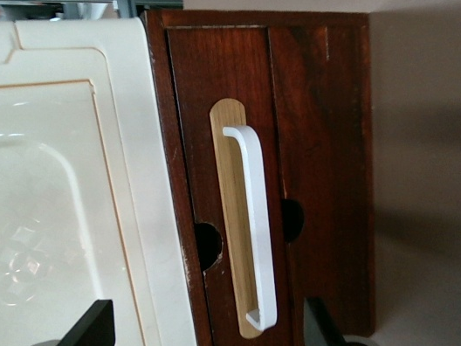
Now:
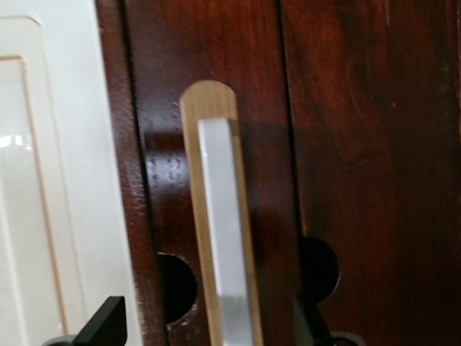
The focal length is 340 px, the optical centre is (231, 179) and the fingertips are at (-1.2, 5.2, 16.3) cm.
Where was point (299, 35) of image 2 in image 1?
[281, 67]
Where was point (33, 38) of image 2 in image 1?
[99, 65]
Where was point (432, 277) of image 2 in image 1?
[350, 215]
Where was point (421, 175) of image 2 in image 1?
[344, 154]
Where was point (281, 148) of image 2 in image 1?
[270, 142]
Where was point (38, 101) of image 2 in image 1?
[105, 116]
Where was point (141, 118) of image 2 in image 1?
[183, 127]
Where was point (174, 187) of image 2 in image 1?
[205, 175]
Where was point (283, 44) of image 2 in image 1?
[271, 73]
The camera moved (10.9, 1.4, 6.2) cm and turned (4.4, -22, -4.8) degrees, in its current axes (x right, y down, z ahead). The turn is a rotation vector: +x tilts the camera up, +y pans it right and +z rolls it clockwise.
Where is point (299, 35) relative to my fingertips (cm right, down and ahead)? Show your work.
Same point in image 1: (281, 67)
Lens distortion: small
Corrected for the turn = (281, 67) rotated by (-4.4, 22, 4.8) degrees = (437, 92)
Disparity in x = 437 - 299 = 138 px
Pixels from centre = 437 - 231 = 206 px
Depth = (focal length · move right - pixels from centre · move ahead) / disparity = (340 · 10.9 - 206 · 6.2) / 138 = (3706 - 1277.2) / 138 = 2428.8 / 138 = 17.6 cm
Right of the camera = (x - centre x) · depth / focal length = (299 - 231) · 17.6 / 340 = 3.5 cm
Down from the camera = (y - centre y) · depth / focal length = (35 - 179) · 17.6 / 340 = -7.5 cm
From the fingertips = (right, down, depth) - fingertips = (3.5, -7.5, 17.6) - (-1.2, 5.2, 16.3) = (4.7, -12.7, 1.3) cm
Would closing now pinch that exact spot? no
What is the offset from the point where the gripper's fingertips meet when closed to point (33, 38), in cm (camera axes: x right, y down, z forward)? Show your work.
Same point in image 1: (99, 65)
Lens distortion: small
Corrected for the turn = (99, 65) rotated by (-4.4, 22, 4.8) degrees = (245, 95)
Disparity in x = 245 - 33 = 212 px
Pixels from centre = 245 - 231 = 14 px
Depth = (focal length · move right - pixels from centre · move ahead) / disparity = (340 · 10.9 - 14 · 6.2) / 212 = (3706 - 86.8) / 212 = 3619.2 / 212 = 17.1 cm
Right of the camera ≈ -10.1 cm
Down from the camera ≈ -7.2 cm
From the fingertips = (right, down, depth) - fingertips = (-10.1, -7.2, 17.1) - (-1.2, 5.2, 16.3) = (-8.9, -12.4, 0.8) cm
Would closing now pinch that exact spot? no
